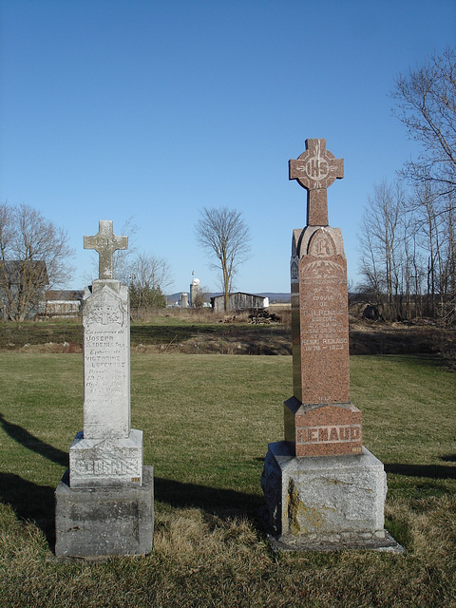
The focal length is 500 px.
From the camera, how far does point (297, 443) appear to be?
165 inches

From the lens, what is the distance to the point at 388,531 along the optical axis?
4195mm

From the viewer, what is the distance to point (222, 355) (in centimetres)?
2228

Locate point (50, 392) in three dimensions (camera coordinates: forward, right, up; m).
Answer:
(13.70, -4.87, -2.44)

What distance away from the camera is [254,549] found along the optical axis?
3.92 meters

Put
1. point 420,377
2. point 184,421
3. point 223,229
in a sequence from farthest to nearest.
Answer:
1. point 223,229
2. point 420,377
3. point 184,421

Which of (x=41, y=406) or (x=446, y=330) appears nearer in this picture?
(x=41, y=406)

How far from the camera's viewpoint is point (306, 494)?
3.99 m

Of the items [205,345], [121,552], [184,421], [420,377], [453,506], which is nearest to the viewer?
[121,552]

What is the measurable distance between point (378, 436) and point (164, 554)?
734 cm

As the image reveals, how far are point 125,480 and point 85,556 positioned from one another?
0.63 m

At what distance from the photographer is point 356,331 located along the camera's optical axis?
30.7 metres

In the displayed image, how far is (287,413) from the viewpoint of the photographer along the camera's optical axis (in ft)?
15.0

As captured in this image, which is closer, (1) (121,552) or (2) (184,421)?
(1) (121,552)

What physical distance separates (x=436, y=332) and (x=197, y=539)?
25515mm

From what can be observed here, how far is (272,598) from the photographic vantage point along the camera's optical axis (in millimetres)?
3260

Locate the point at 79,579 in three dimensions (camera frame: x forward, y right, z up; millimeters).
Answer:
(3533, -1055, -1958)

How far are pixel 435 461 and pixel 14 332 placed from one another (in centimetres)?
2527

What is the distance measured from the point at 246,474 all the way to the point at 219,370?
10861 millimetres

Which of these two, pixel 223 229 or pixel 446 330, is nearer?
pixel 446 330

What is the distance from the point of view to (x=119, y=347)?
4.33 metres

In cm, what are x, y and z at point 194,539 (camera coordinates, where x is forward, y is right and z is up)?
(411, -28, -194)

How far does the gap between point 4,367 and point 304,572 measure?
648 inches
